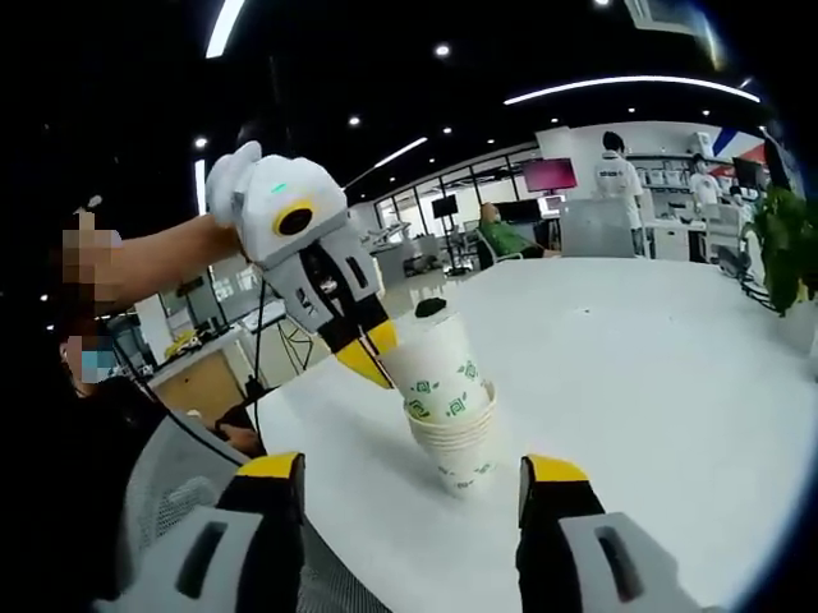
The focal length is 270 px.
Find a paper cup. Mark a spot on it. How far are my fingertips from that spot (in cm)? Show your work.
Where the fingertips would meet: pixel (433, 437), depth ≈ 12.8 cm
Paper cup: pixel (432, 369), depth ≈ 17.7 cm
Forward = object depth - fingertip depth = 17.7 - 12.8 = 4.9 cm
Right of the fingertips ≈ 0.3 cm
Down from the fingertips ≈ -2.8 cm
Straight-line distance = √(forward² + right² + down²) = √(4.9² + 0.3² + (-2.8)²) = 5.7 cm
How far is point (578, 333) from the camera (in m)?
0.432
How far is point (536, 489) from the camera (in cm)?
7.5
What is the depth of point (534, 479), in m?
0.081
